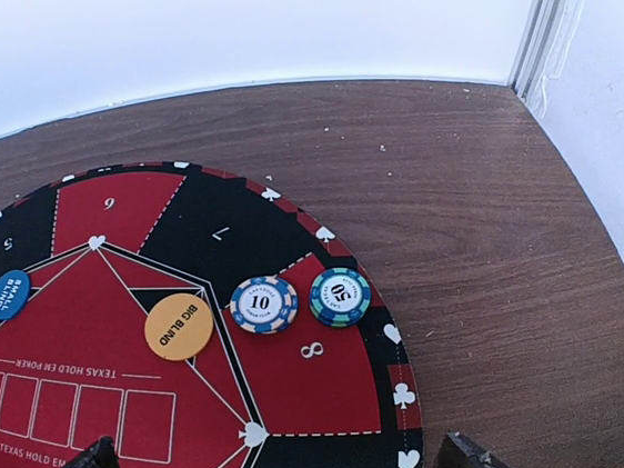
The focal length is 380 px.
Give your best guess for how wide the orange big blind button at (179, 325) is. Tell me briefly.

My estimate is 4.9 centimeters.

distance camera the blue small blind button at (10, 294)
Tell me briefly.

Depth: 27.0 centimeters.

Let me know the depth of the orange big blind button at (179, 325). Tell me briefly.

It's 24.6 centimeters away.

